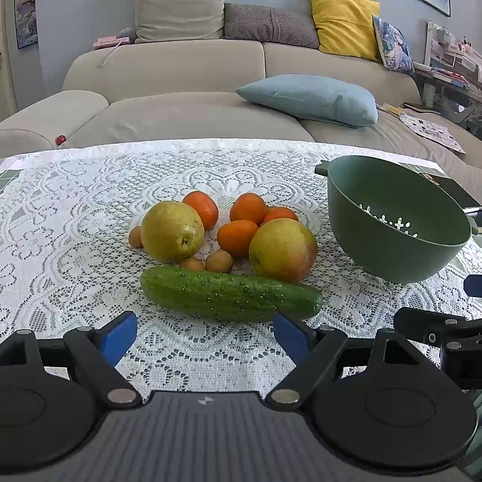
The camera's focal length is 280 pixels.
The green fruit at 202,293 length, in cm? No need to be exact. Number only.
15
How wide is the green fruit at 202,293, for grasping purposes, in cm? No need to be exact. Number only.
4
How far away from the viewer does the blue cushion at 318,98 sit, in cm? No need to be exact. Number only.
69
Which of these two is further from the camera: the green bowl at 394,192, the green fruit at 202,293?
green bowl
